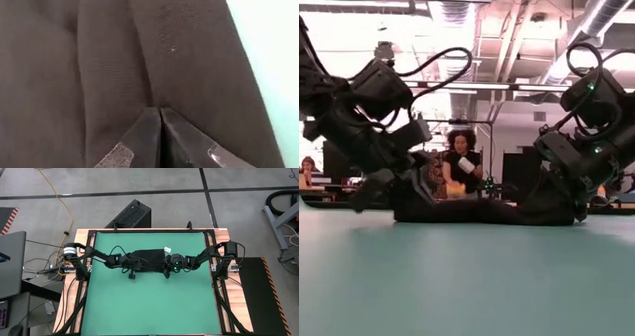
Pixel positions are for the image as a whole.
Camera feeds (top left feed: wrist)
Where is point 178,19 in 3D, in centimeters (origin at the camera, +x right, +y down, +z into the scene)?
(1.4, -3.2, 13.6)

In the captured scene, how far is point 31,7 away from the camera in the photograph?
7.11 inches

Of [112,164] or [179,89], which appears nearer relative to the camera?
[112,164]

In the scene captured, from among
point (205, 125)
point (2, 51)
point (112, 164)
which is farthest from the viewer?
point (2, 51)

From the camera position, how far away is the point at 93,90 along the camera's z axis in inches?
5.57

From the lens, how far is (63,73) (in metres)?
0.16

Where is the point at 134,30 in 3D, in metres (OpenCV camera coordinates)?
(-0.009, -0.030, 0.149)

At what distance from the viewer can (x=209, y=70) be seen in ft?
0.42

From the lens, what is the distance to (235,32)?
132 mm

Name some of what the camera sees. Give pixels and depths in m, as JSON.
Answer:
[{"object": "towel", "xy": [109, 65], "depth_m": 0.143}]

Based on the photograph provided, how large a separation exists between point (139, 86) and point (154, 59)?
0.01 meters

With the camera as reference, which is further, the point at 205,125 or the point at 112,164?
the point at 205,125

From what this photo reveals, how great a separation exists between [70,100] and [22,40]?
5.8 centimetres

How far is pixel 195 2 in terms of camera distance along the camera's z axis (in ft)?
0.45

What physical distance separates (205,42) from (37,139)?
4.11 inches

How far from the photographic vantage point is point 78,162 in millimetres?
137

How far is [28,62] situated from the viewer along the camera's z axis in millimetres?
166

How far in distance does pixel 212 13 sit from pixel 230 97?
0.142 ft
